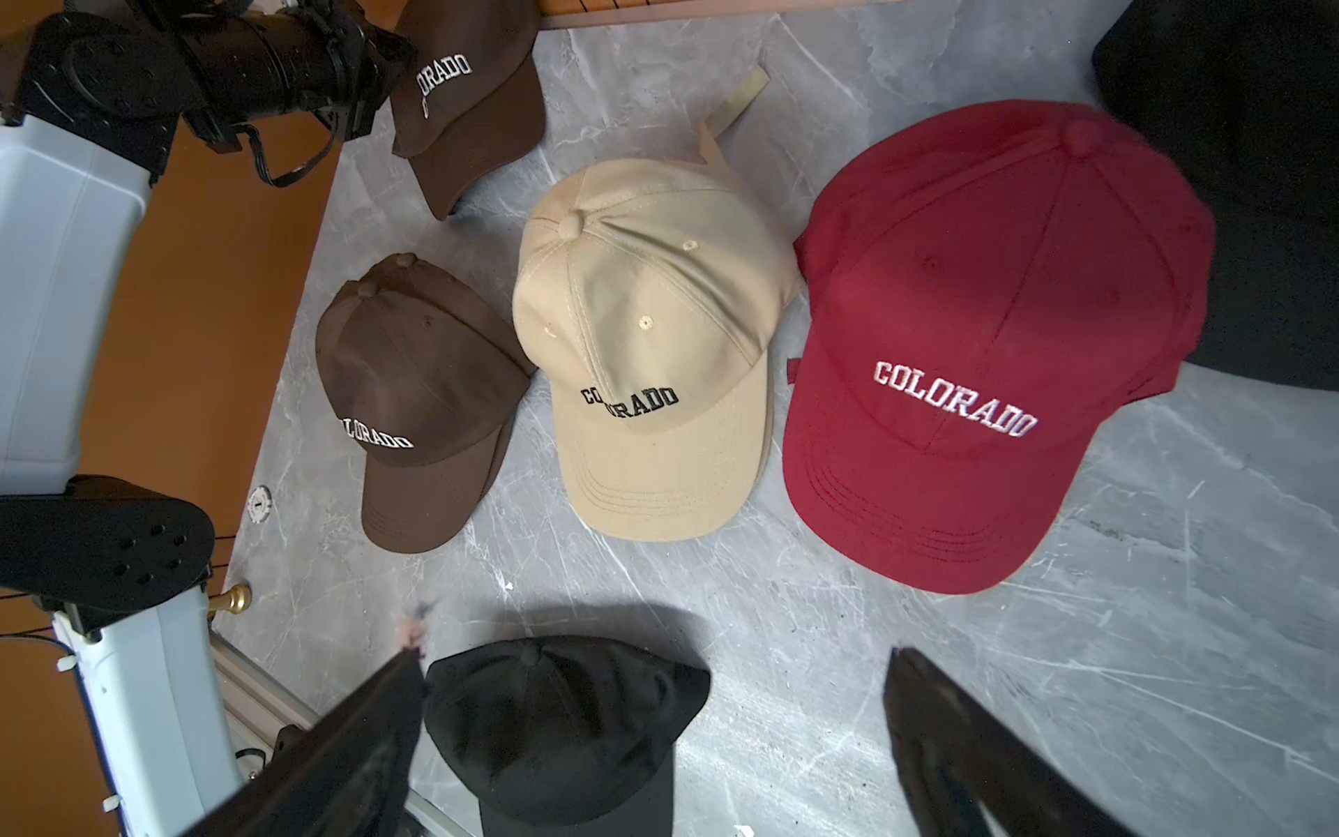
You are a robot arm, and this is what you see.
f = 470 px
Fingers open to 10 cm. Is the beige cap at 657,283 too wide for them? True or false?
true

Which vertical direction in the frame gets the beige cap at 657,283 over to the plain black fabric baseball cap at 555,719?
down

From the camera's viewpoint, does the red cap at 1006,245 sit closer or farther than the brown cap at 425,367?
closer

